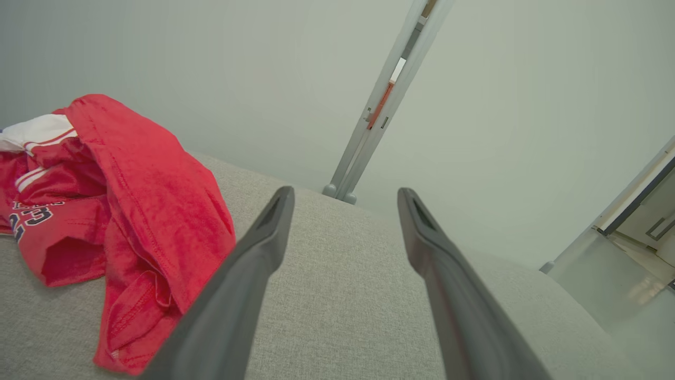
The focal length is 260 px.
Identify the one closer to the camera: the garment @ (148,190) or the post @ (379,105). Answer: the garment
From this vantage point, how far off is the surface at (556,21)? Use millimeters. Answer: approximately 630 mm
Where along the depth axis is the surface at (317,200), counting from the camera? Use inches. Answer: approximately 18.1 in
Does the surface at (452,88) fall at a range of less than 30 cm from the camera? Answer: no
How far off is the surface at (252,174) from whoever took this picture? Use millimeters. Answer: approximately 454 mm
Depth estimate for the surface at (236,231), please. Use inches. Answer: approximately 12.2 in
